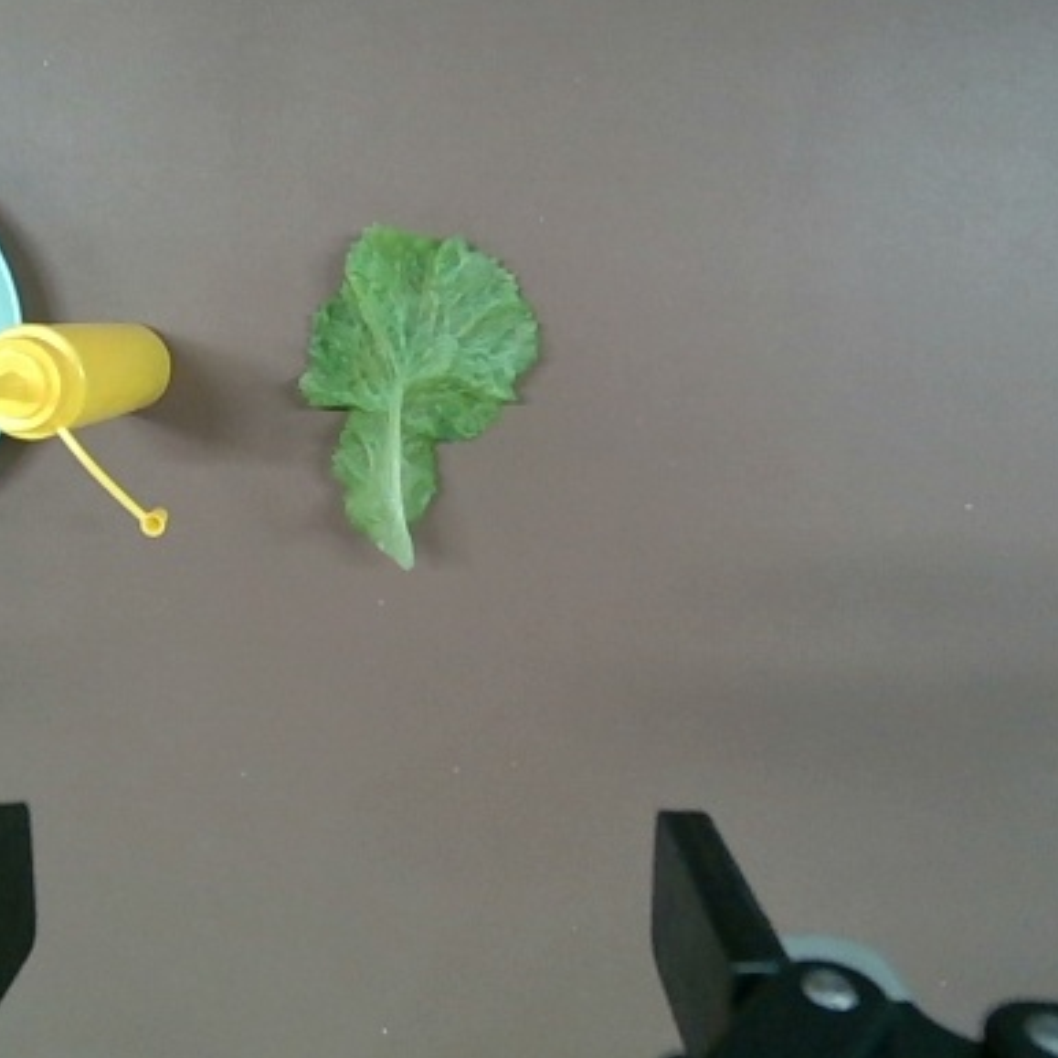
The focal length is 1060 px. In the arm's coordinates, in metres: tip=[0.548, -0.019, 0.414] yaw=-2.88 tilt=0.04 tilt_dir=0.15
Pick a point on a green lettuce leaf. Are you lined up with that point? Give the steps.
Green lettuce leaf: at (426, 341)
Spot straight below the gripper: (428, 477)
Error right in the image ≈ -0.001 m
Error up in the image ≈ 0.072 m
Image right, in the arm's axes = (cos(yaw), sin(yaw)) = (cos(-2.88), sin(-2.88)) = (-0.966, -0.259)
Image up, in the arm's axes = (-sin(yaw), cos(yaw)) = (0.259, -0.966)
Move = error right × image right + error up × image up = -0.001 × (-0.966, -0.259) + 0.072 × (0.259, -0.966) = (0.020, -0.069) m
Target = tip + move = (0.548, -0.019) + (0.020, -0.069) = (0.568, -0.088) m
Distance to move = √(0.020² + (-0.069)²) = 0.072 m
Lined up (within 0.02 m)? 0.072 ≥ 0.02, so no
